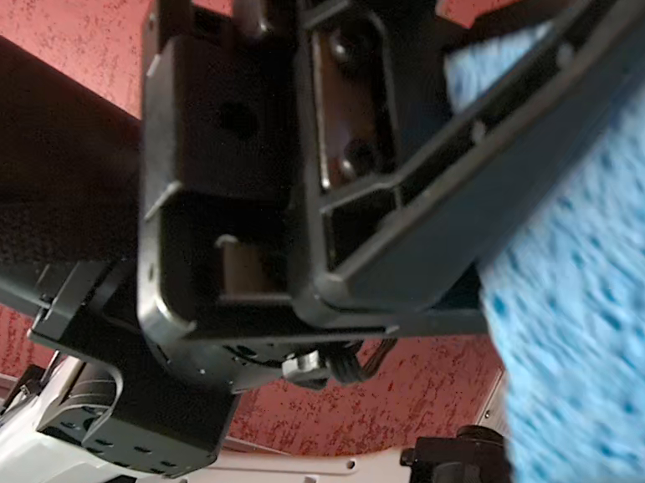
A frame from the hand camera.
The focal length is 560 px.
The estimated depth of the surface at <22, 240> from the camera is 6.7 inches.
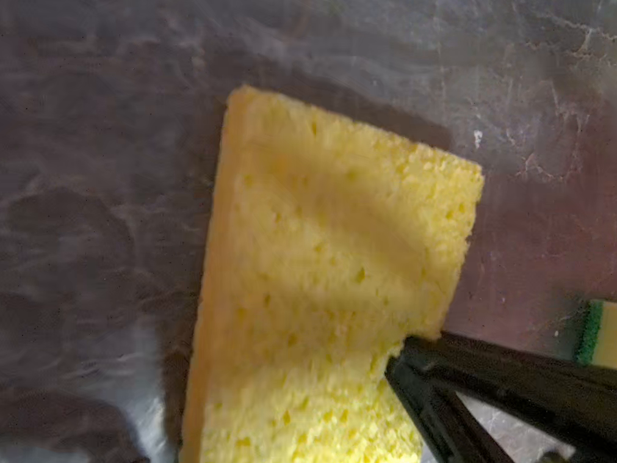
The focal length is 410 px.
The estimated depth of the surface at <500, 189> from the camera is 6.0 inches.
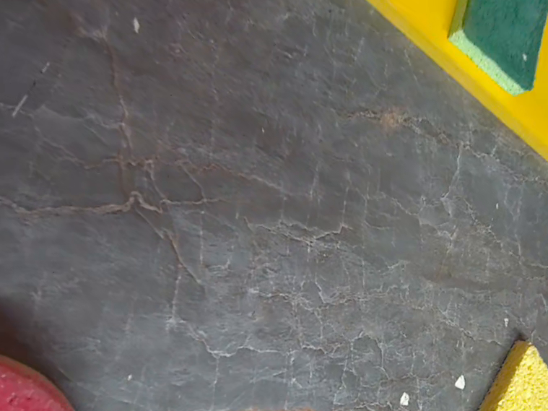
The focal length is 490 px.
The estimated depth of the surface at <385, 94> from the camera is 11.7 inches.
